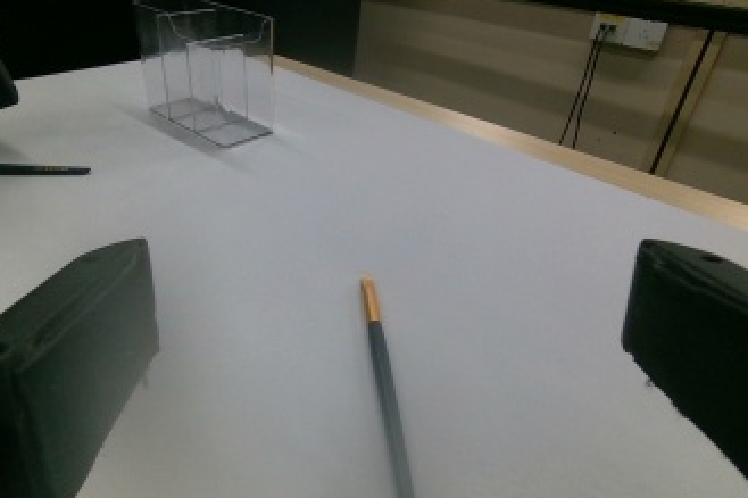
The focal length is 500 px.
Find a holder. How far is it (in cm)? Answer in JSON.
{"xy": [208, 64], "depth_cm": 39.1}
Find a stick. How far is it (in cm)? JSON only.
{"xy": [385, 385], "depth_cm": 21.4}
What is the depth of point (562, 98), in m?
1.43
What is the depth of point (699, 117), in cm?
127.0
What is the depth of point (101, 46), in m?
0.85
